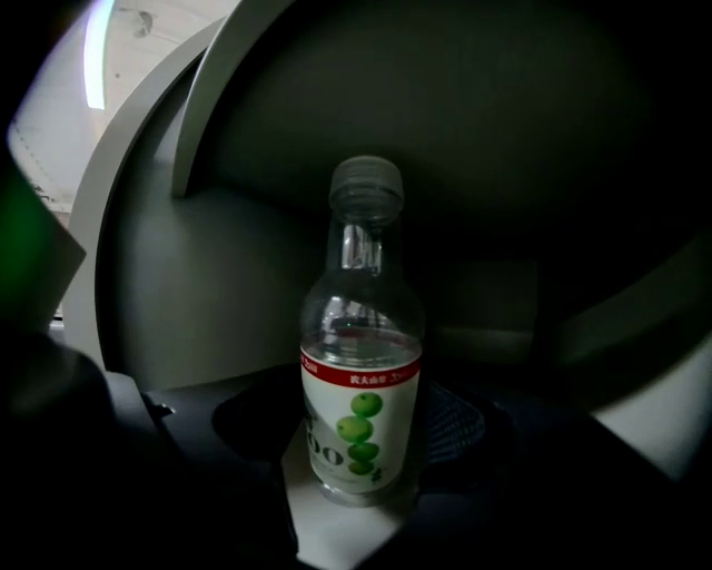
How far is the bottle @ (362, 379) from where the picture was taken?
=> 2.3 in
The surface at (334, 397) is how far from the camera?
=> 2.4 in
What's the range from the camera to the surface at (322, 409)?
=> 2.5 in
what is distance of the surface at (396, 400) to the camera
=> 2.4 in
